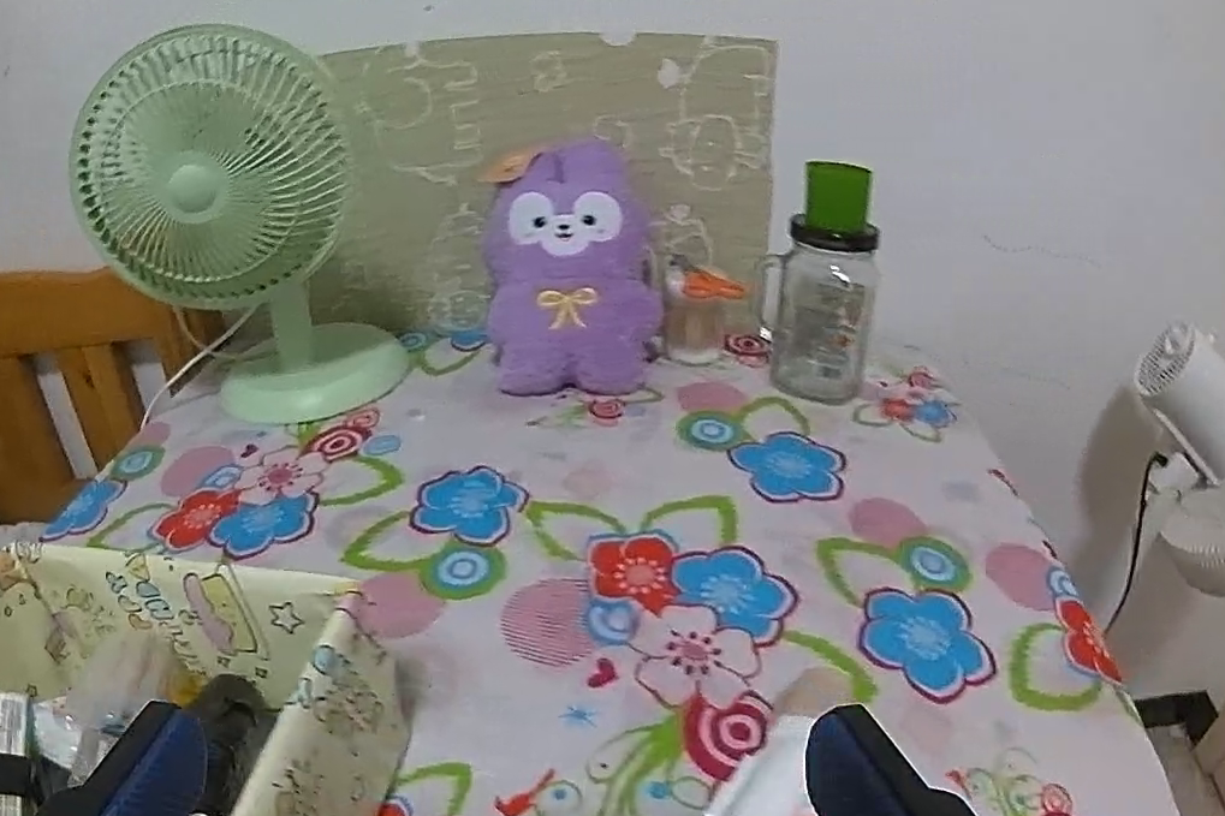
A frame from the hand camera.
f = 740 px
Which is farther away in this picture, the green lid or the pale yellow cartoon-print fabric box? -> The green lid.
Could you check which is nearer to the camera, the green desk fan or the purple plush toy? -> The green desk fan.
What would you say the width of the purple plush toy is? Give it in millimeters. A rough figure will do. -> 124mm.
